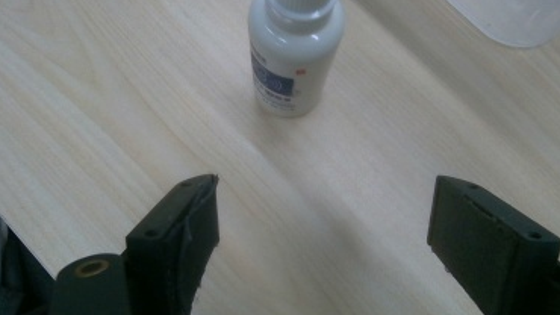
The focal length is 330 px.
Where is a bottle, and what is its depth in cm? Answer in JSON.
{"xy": [294, 55], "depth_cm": 9.8}
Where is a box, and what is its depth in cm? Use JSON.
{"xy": [524, 17], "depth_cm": 16.8}
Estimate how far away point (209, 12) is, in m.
0.154
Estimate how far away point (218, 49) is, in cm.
15.1
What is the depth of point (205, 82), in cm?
14.7
